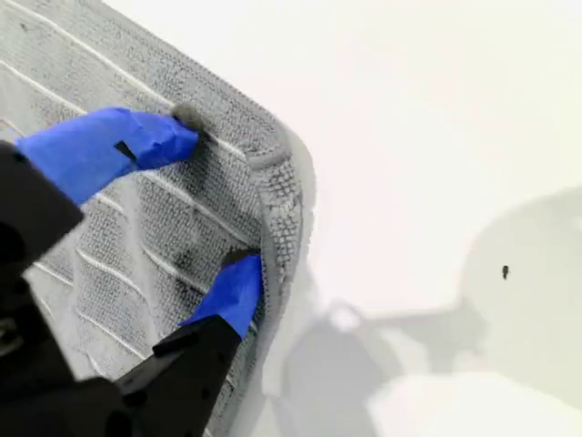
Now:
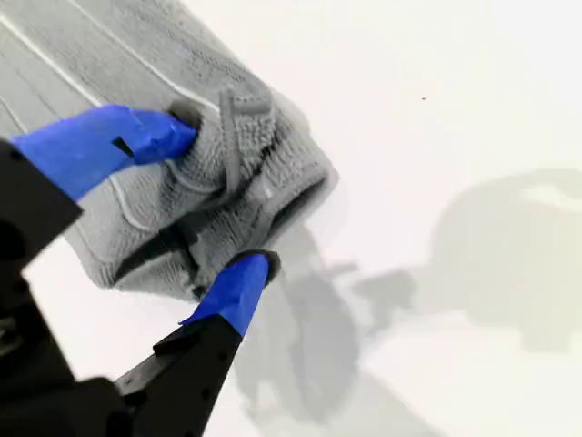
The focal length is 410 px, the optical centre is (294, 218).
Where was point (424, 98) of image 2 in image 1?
out of view
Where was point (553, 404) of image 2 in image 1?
out of view
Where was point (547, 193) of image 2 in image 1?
out of view
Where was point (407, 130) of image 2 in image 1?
out of view
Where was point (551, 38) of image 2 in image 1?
out of view
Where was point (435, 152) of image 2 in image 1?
out of view
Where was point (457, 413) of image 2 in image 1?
out of view
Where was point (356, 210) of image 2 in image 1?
out of view
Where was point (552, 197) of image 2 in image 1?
out of view
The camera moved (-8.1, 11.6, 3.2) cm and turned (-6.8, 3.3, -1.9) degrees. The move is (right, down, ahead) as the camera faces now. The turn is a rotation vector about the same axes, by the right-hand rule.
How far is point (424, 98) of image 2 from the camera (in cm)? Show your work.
In image 1: out of view, so can't triangulate
Depth ≈ 13.0 cm
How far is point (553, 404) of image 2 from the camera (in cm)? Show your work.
In image 1: out of view, so can't triangulate
Depth ≈ 14.4 cm
